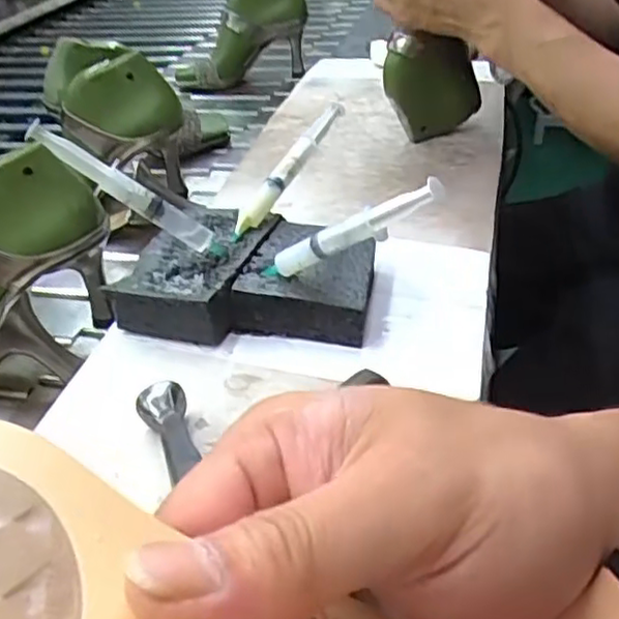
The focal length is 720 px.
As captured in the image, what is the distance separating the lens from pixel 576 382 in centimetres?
82.6

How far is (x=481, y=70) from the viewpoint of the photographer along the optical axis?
2.846 ft

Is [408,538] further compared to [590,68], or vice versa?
[590,68]

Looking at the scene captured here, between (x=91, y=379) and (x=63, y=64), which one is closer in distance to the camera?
(x=91, y=379)

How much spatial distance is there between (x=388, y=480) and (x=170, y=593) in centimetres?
5.0

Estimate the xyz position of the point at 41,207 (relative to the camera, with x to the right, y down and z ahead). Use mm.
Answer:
(-195, -74, 526)

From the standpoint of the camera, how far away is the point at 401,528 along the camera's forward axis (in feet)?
0.49

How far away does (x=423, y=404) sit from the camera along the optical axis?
17.9 centimetres

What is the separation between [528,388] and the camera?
84.0 centimetres

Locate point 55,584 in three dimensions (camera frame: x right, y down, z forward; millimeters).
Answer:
(-48, 52, 138)

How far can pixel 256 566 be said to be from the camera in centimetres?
14.0

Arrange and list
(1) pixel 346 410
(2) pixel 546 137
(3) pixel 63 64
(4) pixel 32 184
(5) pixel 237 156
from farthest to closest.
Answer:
1. (2) pixel 546 137
2. (5) pixel 237 156
3. (3) pixel 63 64
4. (4) pixel 32 184
5. (1) pixel 346 410

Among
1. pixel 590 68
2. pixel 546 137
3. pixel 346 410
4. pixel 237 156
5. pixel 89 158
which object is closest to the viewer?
pixel 346 410

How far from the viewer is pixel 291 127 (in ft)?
2.56

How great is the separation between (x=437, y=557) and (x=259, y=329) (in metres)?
0.33

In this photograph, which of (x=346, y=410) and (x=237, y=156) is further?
(x=237, y=156)

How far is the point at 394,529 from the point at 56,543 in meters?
0.07

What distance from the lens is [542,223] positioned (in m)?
0.93

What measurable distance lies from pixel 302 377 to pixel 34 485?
0.960 ft

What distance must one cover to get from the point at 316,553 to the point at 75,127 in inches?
26.83

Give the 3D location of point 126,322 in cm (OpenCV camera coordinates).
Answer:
(-12.2, 0.9, 48.4)

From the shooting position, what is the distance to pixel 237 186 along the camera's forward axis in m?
0.66

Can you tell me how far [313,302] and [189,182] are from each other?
16.15 inches
